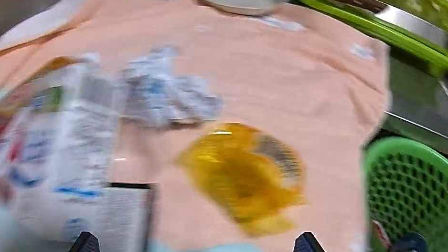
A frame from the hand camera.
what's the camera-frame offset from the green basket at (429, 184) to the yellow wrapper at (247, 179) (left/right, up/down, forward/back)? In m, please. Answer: Left 0.349 metres; up 0.028 metres; back 0.163 metres
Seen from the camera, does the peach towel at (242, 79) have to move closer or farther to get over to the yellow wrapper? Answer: Closer
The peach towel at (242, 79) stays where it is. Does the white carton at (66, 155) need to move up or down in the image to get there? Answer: Up
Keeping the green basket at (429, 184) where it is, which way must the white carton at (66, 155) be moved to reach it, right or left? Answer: Right
